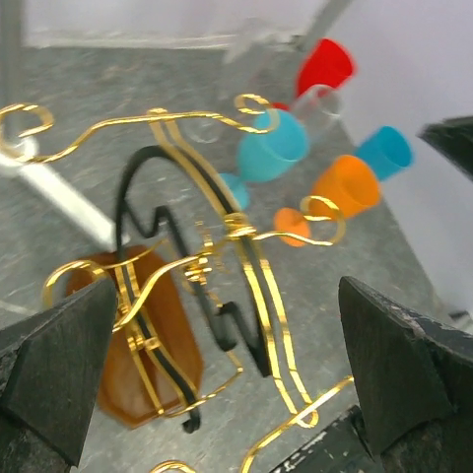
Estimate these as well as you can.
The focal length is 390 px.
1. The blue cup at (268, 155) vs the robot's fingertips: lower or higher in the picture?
In the picture, the blue cup at (268, 155) appears higher than the robot's fingertips.
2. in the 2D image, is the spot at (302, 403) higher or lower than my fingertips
The spot at (302, 403) is lower in the 2D image.
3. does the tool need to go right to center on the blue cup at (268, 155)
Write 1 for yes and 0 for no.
1
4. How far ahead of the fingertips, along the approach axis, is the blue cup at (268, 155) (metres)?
Something like 0.315 m.
